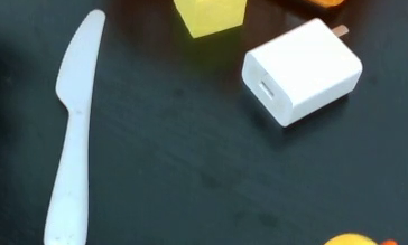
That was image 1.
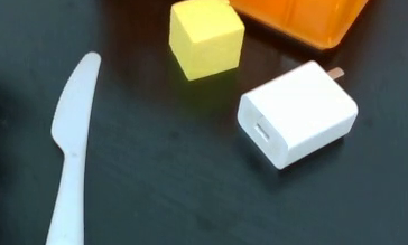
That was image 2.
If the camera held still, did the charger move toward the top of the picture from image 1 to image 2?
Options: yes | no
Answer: no
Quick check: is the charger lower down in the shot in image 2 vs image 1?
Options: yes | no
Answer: yes
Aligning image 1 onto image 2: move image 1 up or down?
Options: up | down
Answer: down
